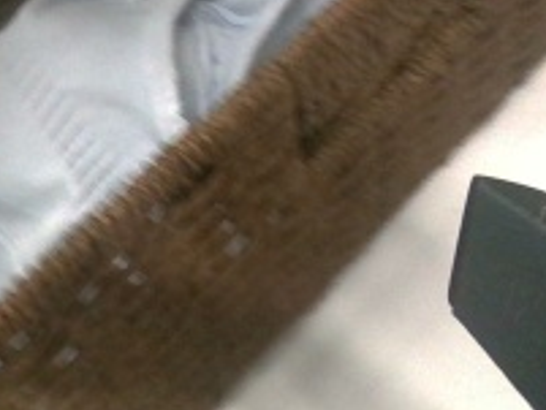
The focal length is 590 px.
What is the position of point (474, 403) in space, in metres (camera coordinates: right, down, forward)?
(0.062, 0.063, 0.208)

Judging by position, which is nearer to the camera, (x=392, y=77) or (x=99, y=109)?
(x=392, y=77)

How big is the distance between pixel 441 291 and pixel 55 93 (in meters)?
0.162

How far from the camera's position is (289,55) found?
0.139 metres

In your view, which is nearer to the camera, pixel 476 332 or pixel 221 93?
pixel 476 332

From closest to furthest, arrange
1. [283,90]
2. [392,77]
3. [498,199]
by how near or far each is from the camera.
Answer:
[498,199] < [283,90] < [392,77]

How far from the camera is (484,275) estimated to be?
0.094m

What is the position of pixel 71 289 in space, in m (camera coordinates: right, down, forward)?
(-0.044, 0.018, 0.124)

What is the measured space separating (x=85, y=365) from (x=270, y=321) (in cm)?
7.8

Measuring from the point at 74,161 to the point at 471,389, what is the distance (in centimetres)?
15.6

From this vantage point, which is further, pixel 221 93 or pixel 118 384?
pixel 221 93

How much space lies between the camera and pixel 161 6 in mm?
235

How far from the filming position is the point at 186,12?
0.791ft

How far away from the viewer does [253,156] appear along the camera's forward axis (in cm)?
14.6

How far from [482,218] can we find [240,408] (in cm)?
14.8

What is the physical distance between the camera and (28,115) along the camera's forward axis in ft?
0.720

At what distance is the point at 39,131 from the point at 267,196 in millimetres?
107

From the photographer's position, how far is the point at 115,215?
122 millimetres

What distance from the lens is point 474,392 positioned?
0.210 m

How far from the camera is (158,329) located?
6.23 inches

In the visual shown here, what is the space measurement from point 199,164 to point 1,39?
15.2 centimetres

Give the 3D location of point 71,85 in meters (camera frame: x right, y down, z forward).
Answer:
(-0.078, -0.047, 0.219)

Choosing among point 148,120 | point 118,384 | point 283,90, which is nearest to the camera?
point 283,90
